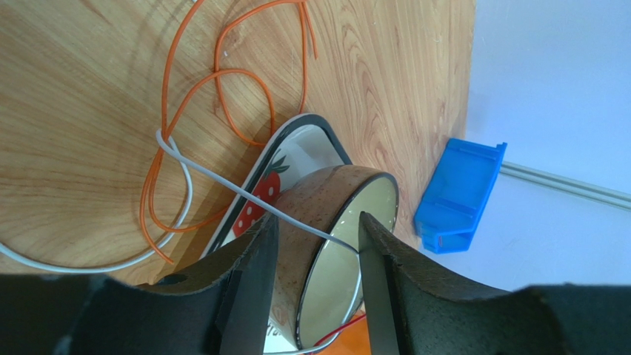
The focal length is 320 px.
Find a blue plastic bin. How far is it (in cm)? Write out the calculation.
Pixel: (454, 200)
Opposite edges: (434, 251), (476, 143)
Size in the image = √((476 - 434)² + (251 - 143)²) = 116 px
Actual size ≈ 25.1 cm
Depth = focal length × actual size / size in the image = 320 × 25.1 / 116 = 69.2 cm
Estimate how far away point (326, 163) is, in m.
0.26
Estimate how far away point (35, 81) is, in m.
0.10
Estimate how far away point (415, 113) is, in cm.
44.8
